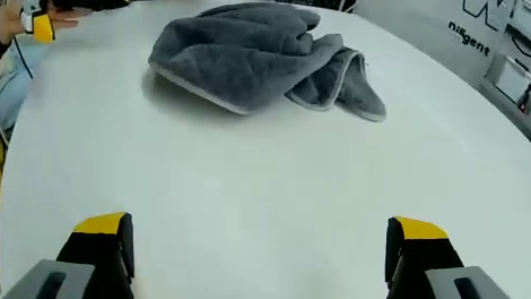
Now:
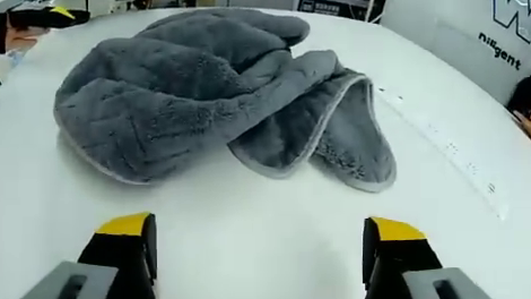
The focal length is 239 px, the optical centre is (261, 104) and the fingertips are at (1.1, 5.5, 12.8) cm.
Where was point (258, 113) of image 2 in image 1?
[309, 69]
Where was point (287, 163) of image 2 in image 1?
[323, 102]
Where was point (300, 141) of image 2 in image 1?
[329, 89]
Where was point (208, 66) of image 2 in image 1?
[287, 38]
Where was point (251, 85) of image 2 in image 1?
[308, 51]
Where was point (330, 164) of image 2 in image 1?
[346, 104]
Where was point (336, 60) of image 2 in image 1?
[341, 41]
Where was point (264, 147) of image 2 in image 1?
[308, 93]
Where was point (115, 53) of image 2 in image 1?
[206, 27]
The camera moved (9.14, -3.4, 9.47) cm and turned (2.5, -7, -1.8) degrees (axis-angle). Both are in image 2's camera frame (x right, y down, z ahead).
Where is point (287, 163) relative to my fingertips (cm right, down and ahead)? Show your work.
Same point in image 1: (323, 102)
Lens distortion: small
Without the rotation = (323, 102) rotated by (-2.5, 7, 1.8) degrees = (355, 115)
Parallax in x = 355 - 287 = 68 px
Pixels from centre = 355 - 261 = 94 px
Depth = (focal length * move right - pixels from centre * move ahead) / parallax = (239 * 9.14 - 94 * 9.47) / 68 = (2184.46 - 890.18) / 68 = 1294.28 / 68 = 19.0 cm
Right of the camera: about 2.2 cm
Down from the camera: about 4.8 cm
From the fingertips = (right, down, depth) - fingertips = (2.2, 4.8, 19.0) - (1.1, 5.5, 12.8) = (1.1, -0.7, 6.2) cm
Would closing now pinch that exact spot? no
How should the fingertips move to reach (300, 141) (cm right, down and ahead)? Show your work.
Same point in image 1: (329, 89)
Lens distortion: small
Without the rotation = (329, 89) rotated by (-2.5, 7, 1.8) degrees = (362, 102)
Parallax in x = 362 - 300 = 62 px
Pixels from centre = 362 - 261 = 101 px
Depth = (focal length * move right - pixels from centre * move ahead) / parallax = (239 * 9.14 - 101 * 9.47) / 62 = (2184.46 - 956.47) / 62 = 1227.99 / 62 = 19.8 cm
Right of the camera = (x - centre x) * depth / focal length = (300 - 261) * 19.8 / 239 = 3.2 cm
Down from the camera = (y - centre y) * depth / focal length = (141 - 104) * 19.8 / 239 = 3.1 cm
From the fingertips = (right, down, depth) - fingertips = (3.2, 3.1, 19.8) - (1.1, 5.5, 12.8) = (2.1, -2.4, 7.0) cm
Would closing now pinch that exact spot? no
